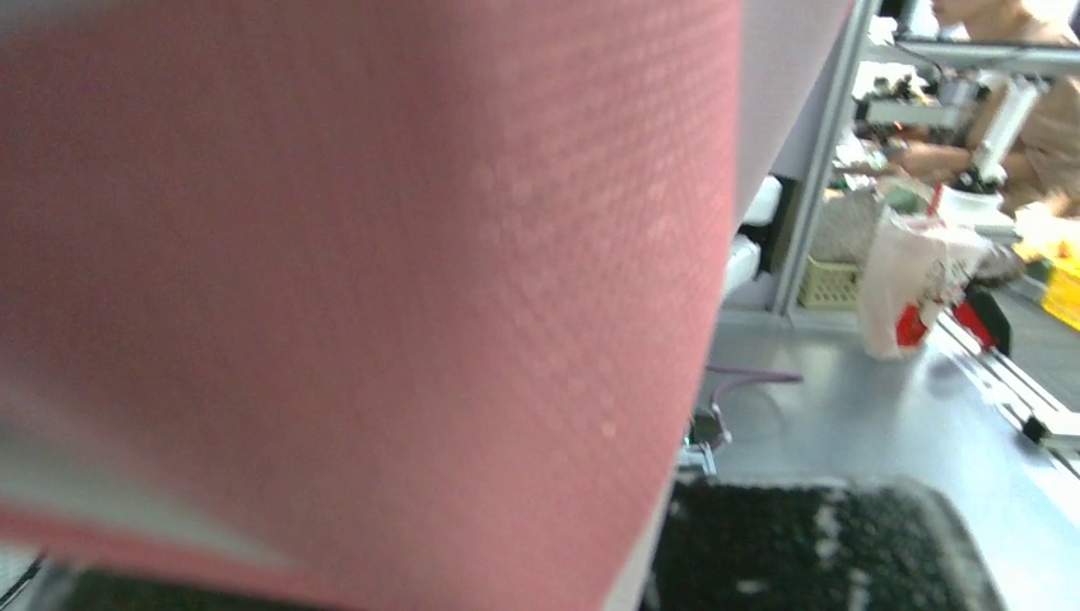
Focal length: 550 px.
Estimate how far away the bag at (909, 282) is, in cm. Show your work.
Real size ≈ 19.7 cm
Endpoints: (872, 356), (942, 221)
Size in the image = √((942 − 872)² + (356 − 221)²) = 152 px
Distance from the camera = focal length × real size ÷ size in the image = 550 × 19.7 ÷ 152 = 71.3 cm
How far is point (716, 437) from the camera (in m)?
0.616
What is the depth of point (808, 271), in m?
0.843
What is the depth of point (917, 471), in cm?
58.6
